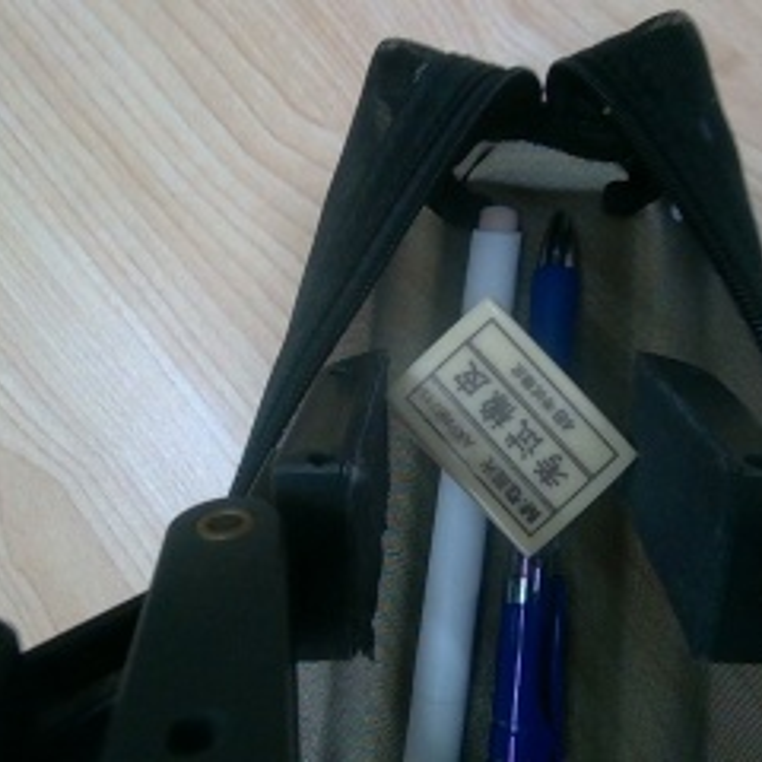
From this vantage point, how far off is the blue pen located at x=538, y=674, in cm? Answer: 15.6 centimeters
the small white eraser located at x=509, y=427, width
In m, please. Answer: 0.024 meters
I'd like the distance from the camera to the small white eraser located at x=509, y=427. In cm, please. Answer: 10.9 centimeters
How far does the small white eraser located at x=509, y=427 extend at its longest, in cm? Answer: 3.5 centimeters
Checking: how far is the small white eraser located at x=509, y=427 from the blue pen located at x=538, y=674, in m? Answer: 0.077 meters
